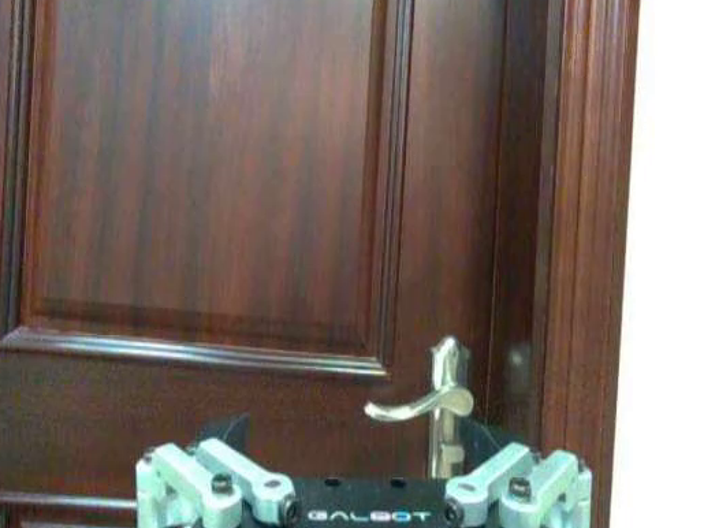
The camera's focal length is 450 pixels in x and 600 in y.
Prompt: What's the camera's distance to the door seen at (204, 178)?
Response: It's about 50.5cm away.

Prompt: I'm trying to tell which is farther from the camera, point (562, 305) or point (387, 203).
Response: The farther one is point (387, 203).

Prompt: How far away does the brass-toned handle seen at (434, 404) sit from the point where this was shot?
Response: I'd say 51.0cm.

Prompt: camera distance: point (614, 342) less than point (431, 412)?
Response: Yep.

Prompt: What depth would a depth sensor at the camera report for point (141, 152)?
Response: The depth is 50.0cm.

